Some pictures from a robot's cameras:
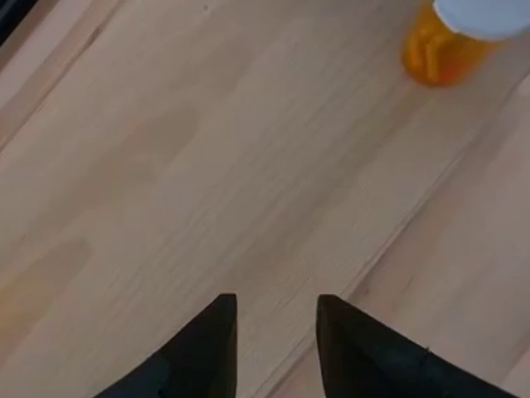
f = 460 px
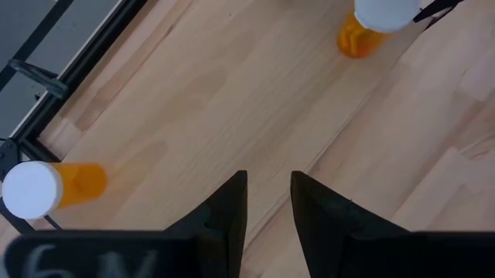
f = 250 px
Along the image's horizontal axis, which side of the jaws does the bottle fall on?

Right.

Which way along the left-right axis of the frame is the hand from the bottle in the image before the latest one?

Left.

